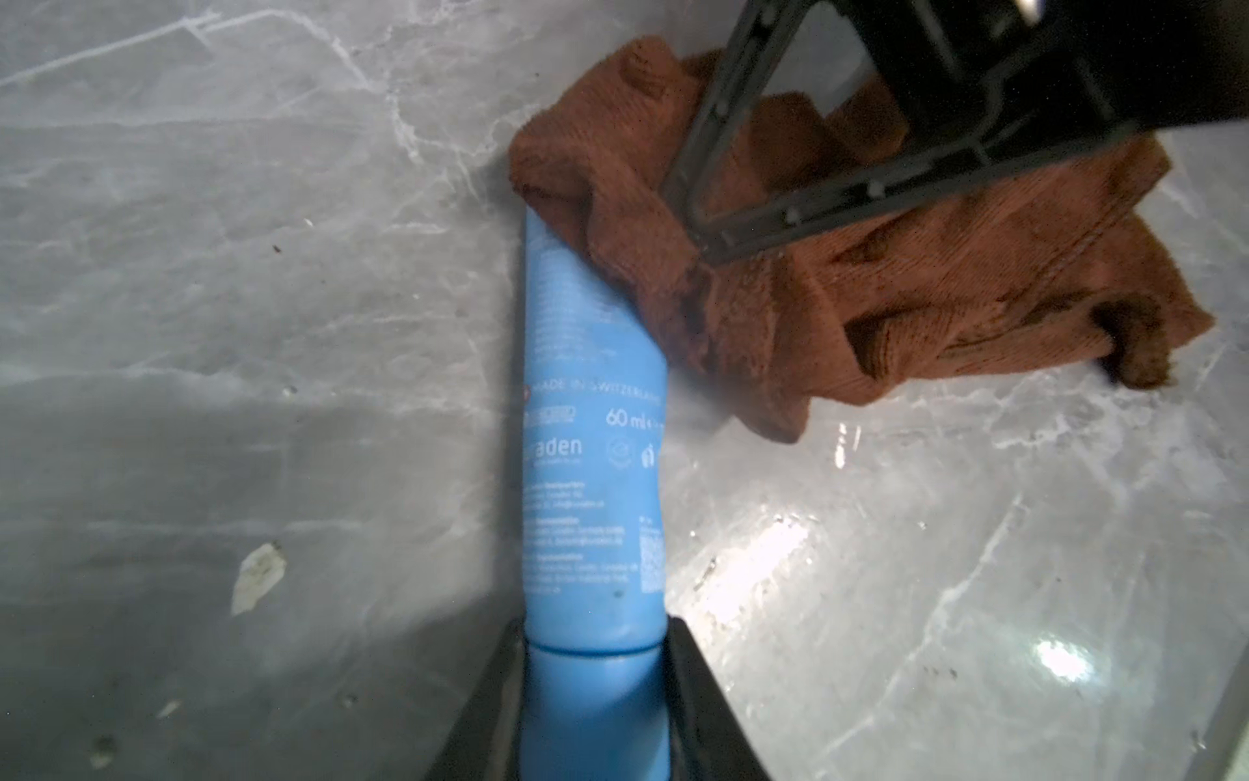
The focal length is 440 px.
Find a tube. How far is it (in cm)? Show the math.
Position in the image: (596, 367)
Edge pixels: (522, 494), (658, 494)
Apparent size = 658 - 522 = 136 px
Actual size ≈ 2.8 cm
Distance from the camera = focal length · actual size / apparent size = 440 · 2.8 / 136 = 9.1 cm
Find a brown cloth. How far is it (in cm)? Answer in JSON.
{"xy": [1021, 274], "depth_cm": 13.0}
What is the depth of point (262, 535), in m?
0.094
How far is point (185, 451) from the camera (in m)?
0.095
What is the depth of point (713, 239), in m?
0.097
